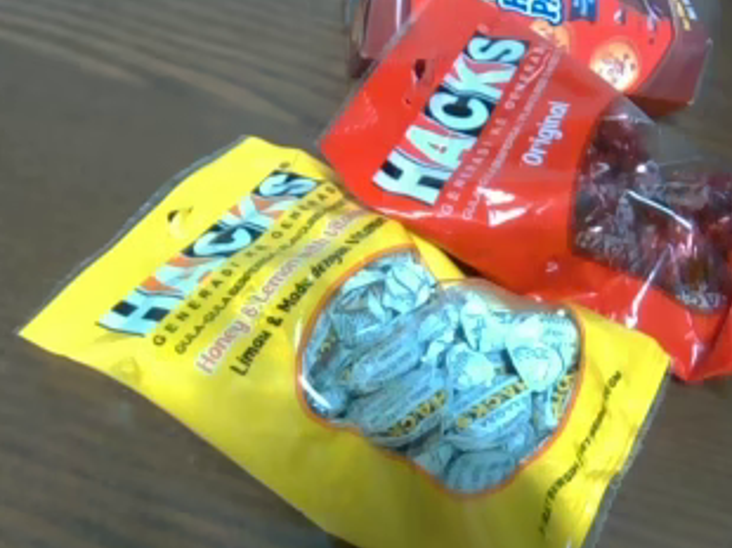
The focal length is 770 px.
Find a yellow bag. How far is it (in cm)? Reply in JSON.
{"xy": [430, 405], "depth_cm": 18.8}
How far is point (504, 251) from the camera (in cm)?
23.9
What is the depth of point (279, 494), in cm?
21.0
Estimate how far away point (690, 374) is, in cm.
24.3
